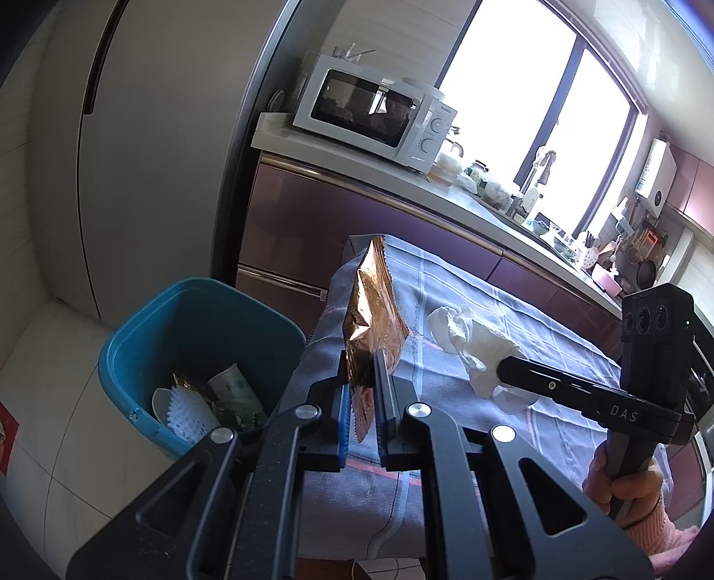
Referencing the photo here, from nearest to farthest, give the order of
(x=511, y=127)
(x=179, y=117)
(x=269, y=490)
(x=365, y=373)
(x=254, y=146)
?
(x=269, y=490), (x=365, y=373), (x=179, y=117), (x=254, y=146), (x=511, y=127)

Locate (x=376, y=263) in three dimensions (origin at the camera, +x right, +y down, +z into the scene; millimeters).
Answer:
(9, -14, 152)

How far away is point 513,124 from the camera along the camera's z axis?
1.049 m

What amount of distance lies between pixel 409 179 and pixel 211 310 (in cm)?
55.3

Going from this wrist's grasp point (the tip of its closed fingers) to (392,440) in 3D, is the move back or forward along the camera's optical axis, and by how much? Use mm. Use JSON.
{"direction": "back", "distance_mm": 61}

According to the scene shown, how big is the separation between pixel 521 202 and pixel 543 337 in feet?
3.106

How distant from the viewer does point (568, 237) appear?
1378 millimetres

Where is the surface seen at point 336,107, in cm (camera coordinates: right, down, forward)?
(-6.7, -51.5, 65.9)

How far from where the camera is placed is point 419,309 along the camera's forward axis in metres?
0.325

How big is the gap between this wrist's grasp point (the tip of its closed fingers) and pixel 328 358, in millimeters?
102

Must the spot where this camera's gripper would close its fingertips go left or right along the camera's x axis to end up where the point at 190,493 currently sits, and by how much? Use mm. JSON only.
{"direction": "left", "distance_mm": 44}

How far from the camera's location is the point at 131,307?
0.650 meters

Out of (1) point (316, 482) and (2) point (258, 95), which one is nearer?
(1) point (316, 482)

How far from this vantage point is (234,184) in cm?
55.1

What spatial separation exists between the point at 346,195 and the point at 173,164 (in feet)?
1.338

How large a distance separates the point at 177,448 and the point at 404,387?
186mm

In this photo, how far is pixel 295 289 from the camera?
0.750 m

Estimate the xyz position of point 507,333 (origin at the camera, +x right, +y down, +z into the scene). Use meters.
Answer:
(0.229, 0.069, 0.381)

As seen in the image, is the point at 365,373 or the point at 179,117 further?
the point at 179,117

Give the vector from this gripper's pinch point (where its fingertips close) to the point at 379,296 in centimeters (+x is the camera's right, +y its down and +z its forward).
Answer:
(1.0, -3.0, 1.1)

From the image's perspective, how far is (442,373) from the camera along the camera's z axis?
0.838ft

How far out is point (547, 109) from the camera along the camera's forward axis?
0.975 m

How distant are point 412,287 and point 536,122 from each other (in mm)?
1401

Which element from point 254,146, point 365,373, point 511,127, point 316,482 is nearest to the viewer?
point 365,373

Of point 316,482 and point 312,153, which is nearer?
point 316,482

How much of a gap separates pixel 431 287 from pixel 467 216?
0.376 meters

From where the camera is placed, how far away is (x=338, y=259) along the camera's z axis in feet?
2.334
